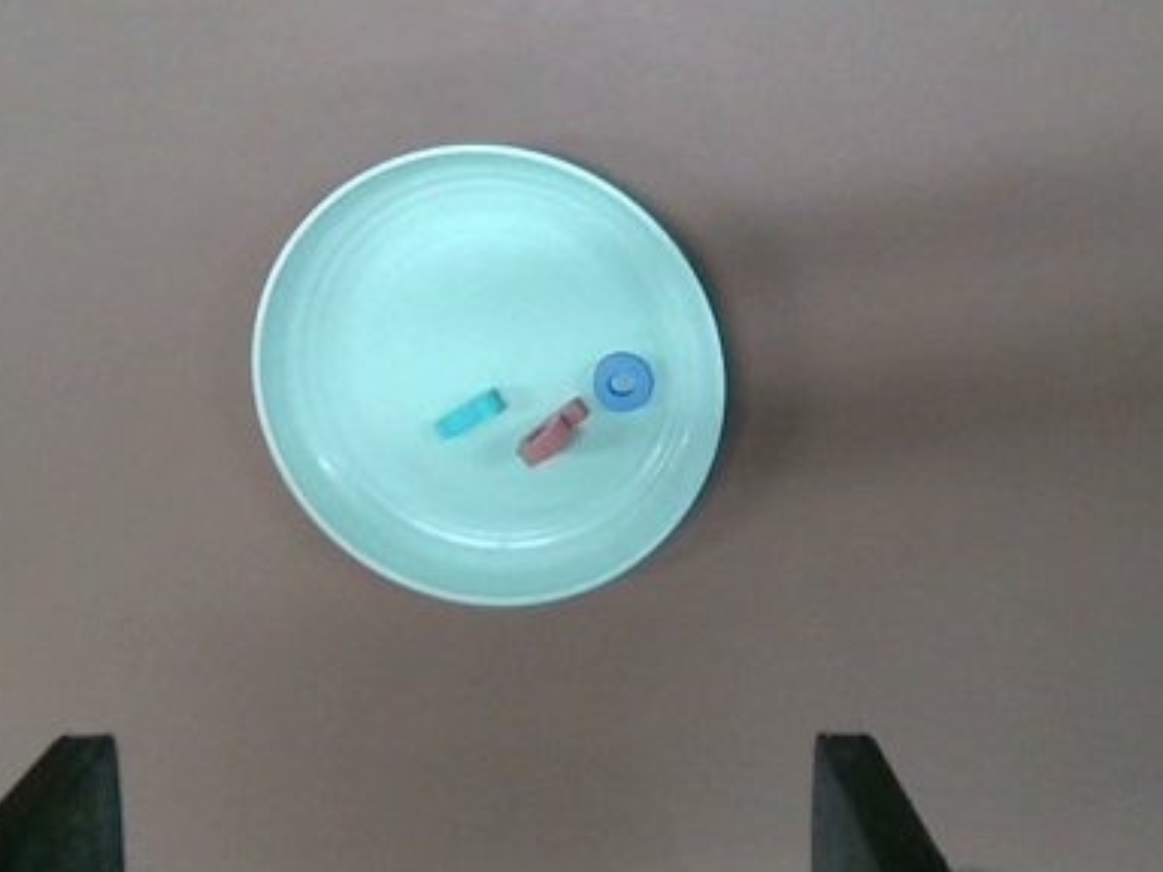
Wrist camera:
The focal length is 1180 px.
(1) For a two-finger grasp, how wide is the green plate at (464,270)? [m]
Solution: 0.195m
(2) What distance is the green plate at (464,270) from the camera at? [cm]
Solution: 49.5cm
